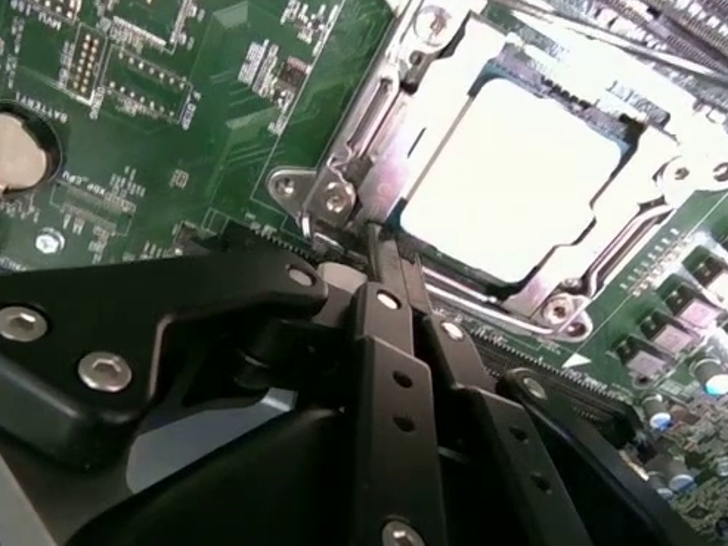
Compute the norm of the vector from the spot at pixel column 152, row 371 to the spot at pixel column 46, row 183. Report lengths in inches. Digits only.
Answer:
4.1
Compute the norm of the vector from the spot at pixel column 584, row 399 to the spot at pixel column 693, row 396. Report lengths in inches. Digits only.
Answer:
1.5
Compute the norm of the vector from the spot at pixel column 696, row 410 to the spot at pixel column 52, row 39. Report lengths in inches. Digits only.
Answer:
8.4
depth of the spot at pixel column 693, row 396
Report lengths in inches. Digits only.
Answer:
7.4
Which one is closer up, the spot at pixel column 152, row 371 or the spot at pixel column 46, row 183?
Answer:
spot at pixel column 152, row 371
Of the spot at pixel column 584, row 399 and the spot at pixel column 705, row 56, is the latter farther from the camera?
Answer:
no
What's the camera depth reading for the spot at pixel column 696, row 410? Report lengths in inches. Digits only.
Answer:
7.5
